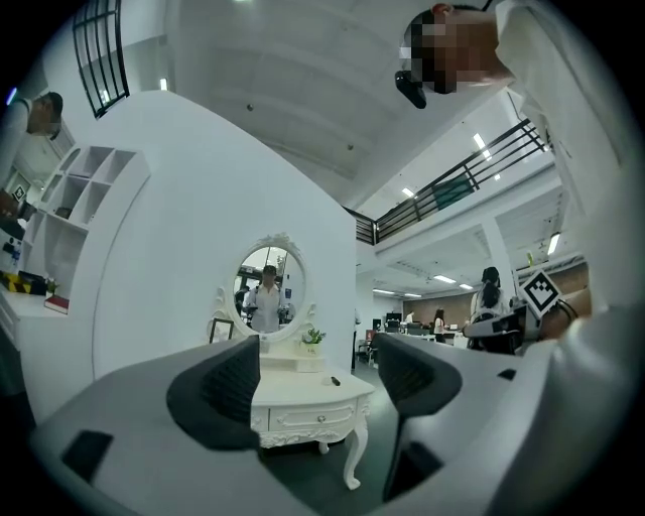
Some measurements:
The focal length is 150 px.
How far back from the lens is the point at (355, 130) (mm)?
3559 millimetres.
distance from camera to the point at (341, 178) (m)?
5.026 metres.
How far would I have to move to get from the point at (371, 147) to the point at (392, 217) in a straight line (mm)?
2349 millimetres.
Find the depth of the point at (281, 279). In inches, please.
41.0 inches.
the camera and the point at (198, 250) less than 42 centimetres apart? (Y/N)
N.
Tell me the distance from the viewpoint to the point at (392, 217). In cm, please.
374.2 centimetres.
